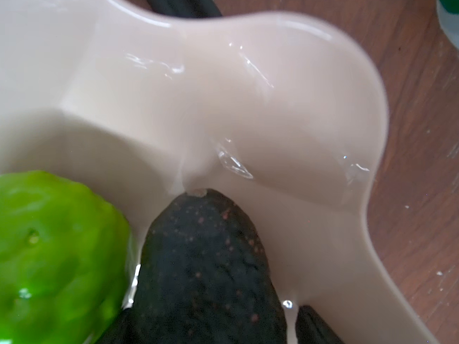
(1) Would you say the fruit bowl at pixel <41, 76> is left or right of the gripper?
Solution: left
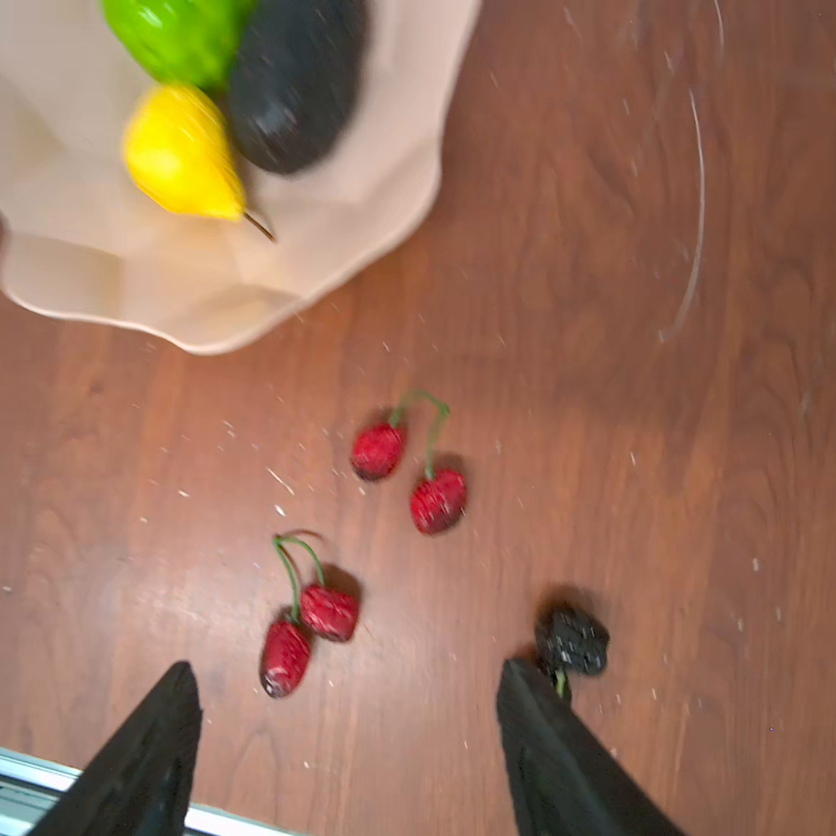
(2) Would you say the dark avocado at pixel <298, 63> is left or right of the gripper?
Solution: left
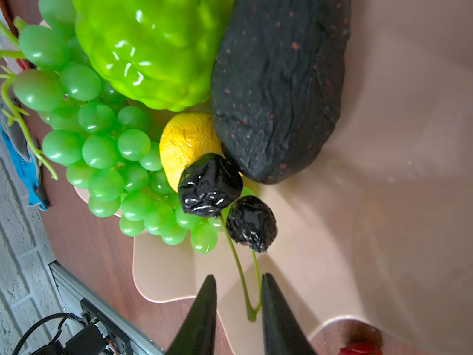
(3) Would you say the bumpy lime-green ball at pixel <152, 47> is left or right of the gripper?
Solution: left
